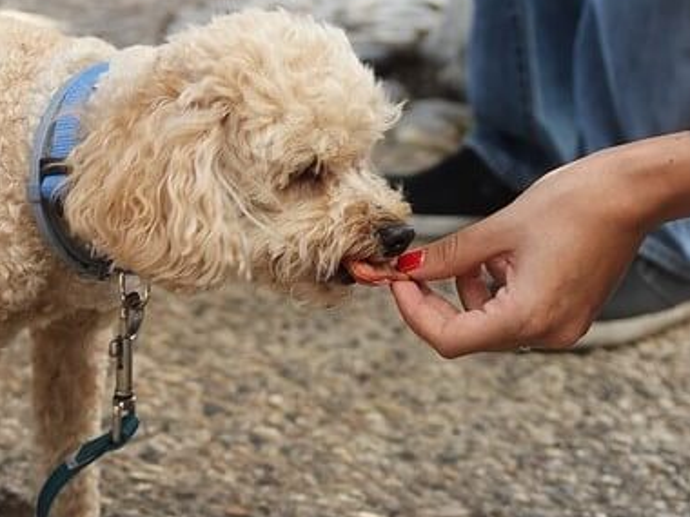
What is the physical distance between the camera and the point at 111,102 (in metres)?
2.18

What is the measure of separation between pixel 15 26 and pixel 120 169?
19.0 inches

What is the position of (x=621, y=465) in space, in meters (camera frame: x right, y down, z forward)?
(0.57, 0.43, 3.11)

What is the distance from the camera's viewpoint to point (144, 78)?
2.19m

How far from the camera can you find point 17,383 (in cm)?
319

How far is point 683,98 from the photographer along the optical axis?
3637mm

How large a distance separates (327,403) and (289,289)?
3.28 ft

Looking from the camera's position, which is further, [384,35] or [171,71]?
[384,35]

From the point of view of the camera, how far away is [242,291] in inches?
149

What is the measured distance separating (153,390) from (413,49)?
2.40 meters

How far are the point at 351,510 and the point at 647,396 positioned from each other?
2.98 ft

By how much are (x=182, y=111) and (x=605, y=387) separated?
161 centimetres

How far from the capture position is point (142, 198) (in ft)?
6.95

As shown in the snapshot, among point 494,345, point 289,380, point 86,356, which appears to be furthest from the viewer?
point 289,380

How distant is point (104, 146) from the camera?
212 centimetres

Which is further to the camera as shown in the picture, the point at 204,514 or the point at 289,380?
the point at 289,380

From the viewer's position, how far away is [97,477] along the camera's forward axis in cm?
265

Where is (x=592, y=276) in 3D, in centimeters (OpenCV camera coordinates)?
(32, 2, 195)

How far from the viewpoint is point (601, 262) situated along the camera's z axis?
1944 millimetres

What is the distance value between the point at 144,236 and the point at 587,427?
57.3 inches

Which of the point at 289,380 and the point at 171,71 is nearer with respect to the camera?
the point at 171,71

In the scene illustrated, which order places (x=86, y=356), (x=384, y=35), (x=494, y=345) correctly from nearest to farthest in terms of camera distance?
(x=494, y=345) < (x=86, y=356) < (x=384, y=35)

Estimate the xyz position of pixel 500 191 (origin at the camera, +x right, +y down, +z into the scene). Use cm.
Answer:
(41, -18, 402)
